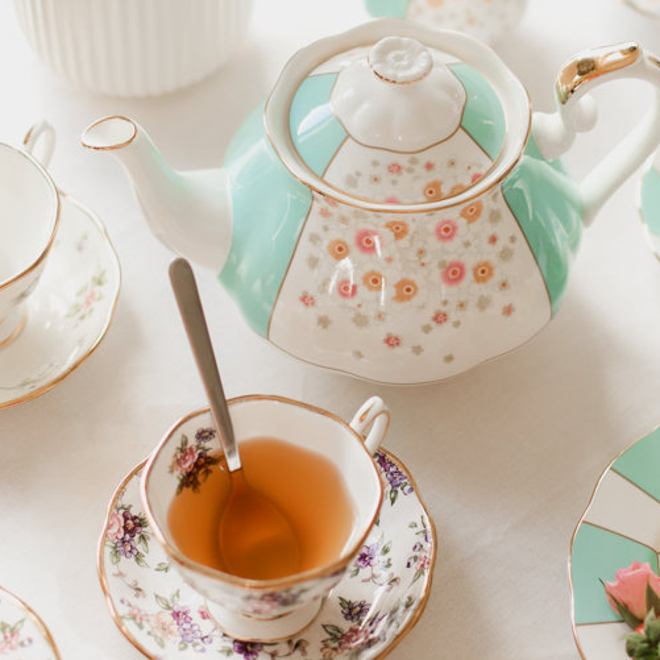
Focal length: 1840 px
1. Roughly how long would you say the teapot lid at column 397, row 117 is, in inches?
Probably 4.4 inches.
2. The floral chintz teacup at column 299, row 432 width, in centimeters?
Looks like 9.6 centimeters.
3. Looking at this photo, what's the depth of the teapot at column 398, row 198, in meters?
Looks like 0.769 meters.
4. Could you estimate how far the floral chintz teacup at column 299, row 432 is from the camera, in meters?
About 0.772 meters from the camera.
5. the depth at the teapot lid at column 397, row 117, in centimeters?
About 76.9 centimeters from the camera.
